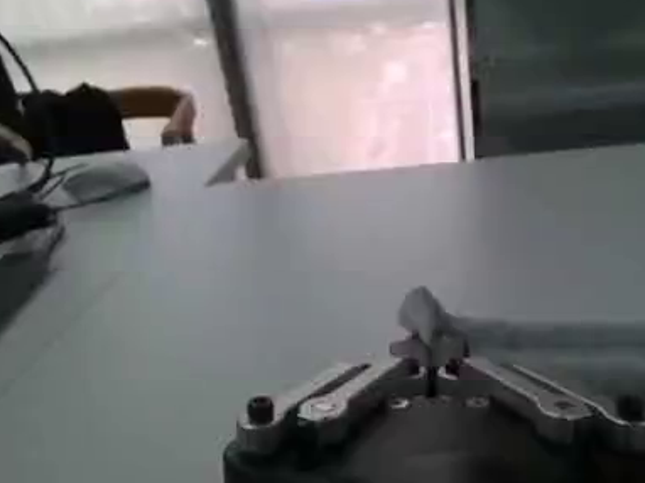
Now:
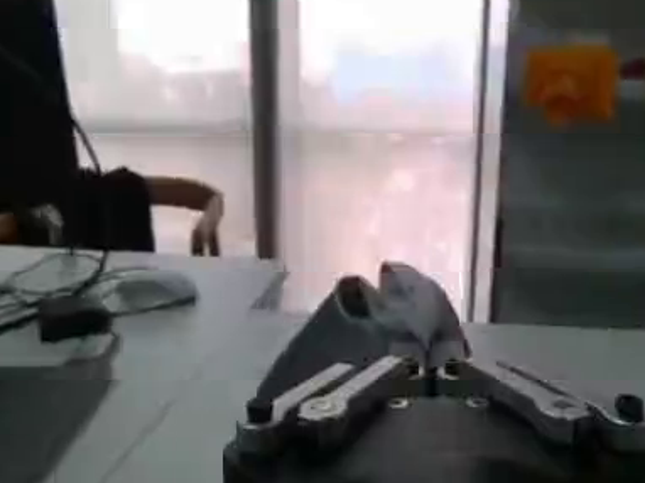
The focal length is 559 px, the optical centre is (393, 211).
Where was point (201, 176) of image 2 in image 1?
[167, 82]
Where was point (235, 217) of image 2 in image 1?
[210, 114]
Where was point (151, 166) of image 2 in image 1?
[113, 79]
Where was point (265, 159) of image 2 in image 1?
[230, 53]
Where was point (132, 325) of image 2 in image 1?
[79, 216]
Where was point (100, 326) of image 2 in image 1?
[42, 222]
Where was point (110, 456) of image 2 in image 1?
[45, 336]
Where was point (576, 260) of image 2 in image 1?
[562, 102]
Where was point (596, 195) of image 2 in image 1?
[582, 35]
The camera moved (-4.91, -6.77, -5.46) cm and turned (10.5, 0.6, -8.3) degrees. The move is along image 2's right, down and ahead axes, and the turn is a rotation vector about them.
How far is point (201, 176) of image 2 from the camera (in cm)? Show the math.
Same point in image 1: (167, 82)
Lens distortion: small
With the camera's turn undone = (167, 82) rotated by (-10.5, -0.6, 8.3) degrees = (180, 155)
Disparity in x = 180 - 201 = -21 px
Pixels from centre = 180 - 393 = -213 px
Depth = (focal length * move right - pixels from centre * move ahead) / disparity = (559 * (-4.91) - (-213) * (-5.46)) / (-21) = (-2744.69 - 1162.98) / (-21) = -3907.67 / (-21) = 186.1 cm
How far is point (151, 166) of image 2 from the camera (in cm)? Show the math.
Same point in image 1: (113, 79)
Lens distortion: small
With the camera's turn undone = (113, 79) rotated by (-10.5, -0.6, 8.3) degrees = (129, 145)
Disparity in x = 129 - 151 = -22 px
Pixels from centre = 129 - 393 = -264 px
Depth = (focal length * move right - pixels from centre * move ahead) / disparity = (559 * (-4.91) - (-264) * (-5.46)) / (-22) = (-2744.69 - 1441.44) / (-22) = -4186.13 / (-22) = 190.3 cm
